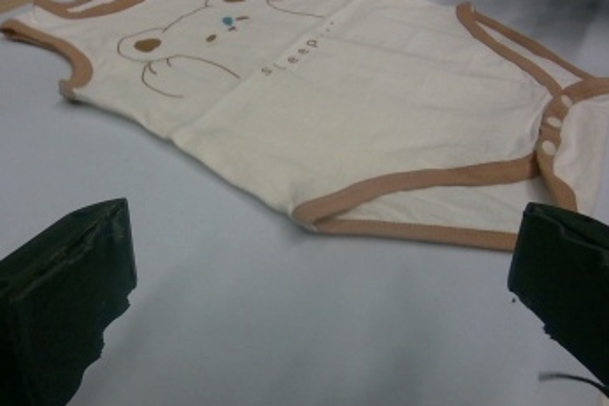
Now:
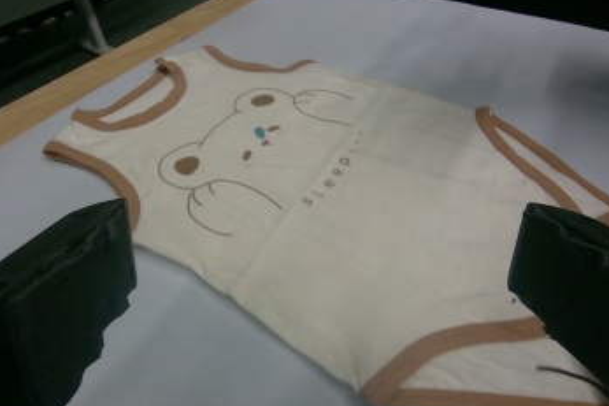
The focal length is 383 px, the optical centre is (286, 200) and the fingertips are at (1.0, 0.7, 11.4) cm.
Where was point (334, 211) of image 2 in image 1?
[293, 80]
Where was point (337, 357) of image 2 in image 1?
[275, 188]
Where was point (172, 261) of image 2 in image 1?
[117, 114]
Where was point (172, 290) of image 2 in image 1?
[112, 137]
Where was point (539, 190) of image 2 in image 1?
[515, 68]
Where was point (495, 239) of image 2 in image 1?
[462, 104]
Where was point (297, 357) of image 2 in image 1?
[232, 189]
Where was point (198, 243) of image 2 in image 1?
[147, 102]
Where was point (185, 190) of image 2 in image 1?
[141, 63]
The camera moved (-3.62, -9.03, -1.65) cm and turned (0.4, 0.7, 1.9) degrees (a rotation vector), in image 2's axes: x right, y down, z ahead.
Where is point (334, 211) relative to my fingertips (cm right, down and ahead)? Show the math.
Match in image 1: (293, 80)
Lens distortion: small
Corrected for the turn = (293, 80) rotated by (-0.4, -0.7, -1.9) degrees = (284, 83)
Shift in y = 83 − 211 = -128 px
Pixels from centre = 83 − 200 = -117 px
Depth = (focal length × move down − pixels from centre × move ahead) ÷ shift = (383 × (-9.03) − (-117) × (-1.65)) ÷ (-128) = (-3458.49 − 193.05) ÷ (-128) = -3651.54 ÷ (-128) = 28.5 cm
Right of the camera = (x − centre x) × depth ÷ focal length = (334 − 286) × 28.5 ÷ 383 = 3.6 cm
Down from the camera = (y − centre y) × depth ÷ focal length = (211 − 200) × 28.5 ÷ 383 = 0.8 cm
Offset = (right, down, depth) − fingertips = (3.6, 0.8, 28.5) − (1.0, 0.7, 11.4) = (2.6, 0.1, 17.1) cm
Would the fingertips close on that exact spot? no
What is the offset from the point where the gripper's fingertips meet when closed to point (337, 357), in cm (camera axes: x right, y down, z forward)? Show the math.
Match in image 1: (275, 188)
Lens distortion: small
Corrected for the turn = (275, 188) rotated by (-0.4, -0.7, -1.9) degrees = (270, 191)
Shift in y = 191 − 357 = -166 px
Pixels from centre = 191 − 200 = -9 px
Depth = (focal length × move down − pixels from centre × move ahead) ÷ shift = (383 × (-9.03) − (-9) × (-1.65)) ÷ (-166) = (-3458.49 − 14.85) ÷ (-166) = -3473.34 ÷ (-166) = 20.9 cm
Right of the camera = (x − centre x) × depth ÷ focal length = (337 − 286) × 20.9 ÷ 383 = 2.8 cm
Down from the camera = (y − centre y) × depth ÷ focal length = (357 − 200) × 20.9 ÷ 383 = 8.6 cm
Offset = (right, down, depth) − fingertips = (2.8, 8.6, 20.9) − (1.0, 0.7, 11.4) = (1.8, 7.9, 9.5) cm
Would the fingertips close on that exact spot? no
